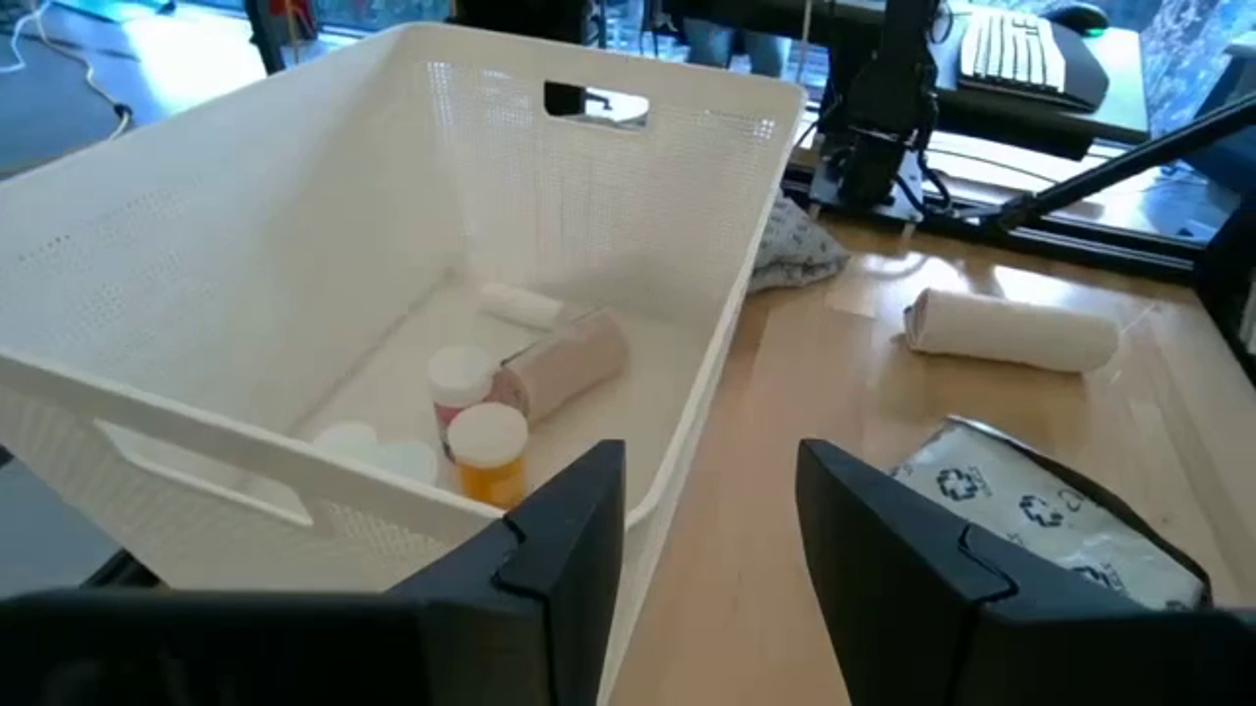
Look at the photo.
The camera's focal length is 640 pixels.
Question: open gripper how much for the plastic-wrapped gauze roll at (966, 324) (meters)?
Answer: Approx. 0.049 m.

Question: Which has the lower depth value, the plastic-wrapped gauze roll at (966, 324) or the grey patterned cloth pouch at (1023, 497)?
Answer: The grey patterned cloth pouch.

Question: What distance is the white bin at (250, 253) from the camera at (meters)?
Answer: Approx. 0.372 m.

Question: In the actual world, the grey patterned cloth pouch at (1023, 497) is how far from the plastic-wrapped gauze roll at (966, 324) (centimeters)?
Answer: Approx. 20.8 cm.

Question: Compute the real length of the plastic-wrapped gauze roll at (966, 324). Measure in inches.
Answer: Approx. 7.0 in.

